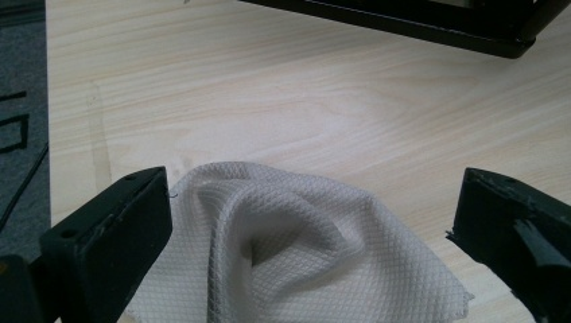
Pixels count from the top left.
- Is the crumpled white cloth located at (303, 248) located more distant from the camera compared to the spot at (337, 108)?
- No.
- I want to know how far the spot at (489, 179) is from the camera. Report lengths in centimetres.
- Around 8.0 centimetres.
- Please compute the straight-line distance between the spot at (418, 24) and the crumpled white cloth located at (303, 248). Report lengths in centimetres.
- That's roughly 18.9 centimetres.
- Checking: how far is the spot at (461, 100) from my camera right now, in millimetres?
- 208 millimetres or so.
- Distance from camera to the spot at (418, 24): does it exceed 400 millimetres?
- No.
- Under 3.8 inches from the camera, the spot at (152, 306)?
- No.
